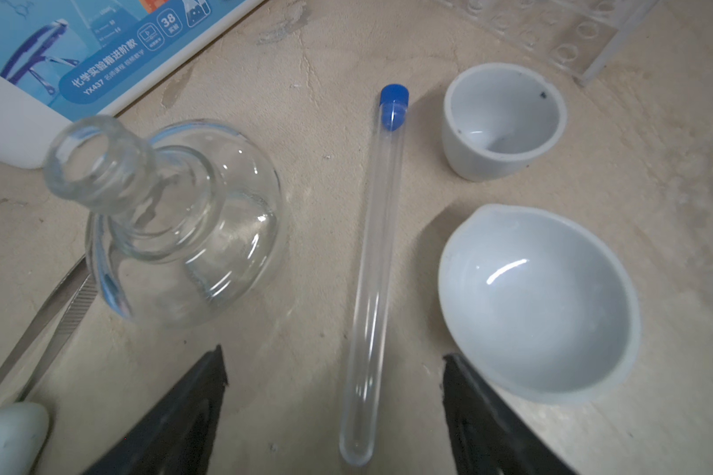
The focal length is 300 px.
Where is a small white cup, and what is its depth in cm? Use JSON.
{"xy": [503, 106], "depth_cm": 13.5}
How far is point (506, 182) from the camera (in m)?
0.15
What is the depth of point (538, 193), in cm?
14.3
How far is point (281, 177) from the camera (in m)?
0.17
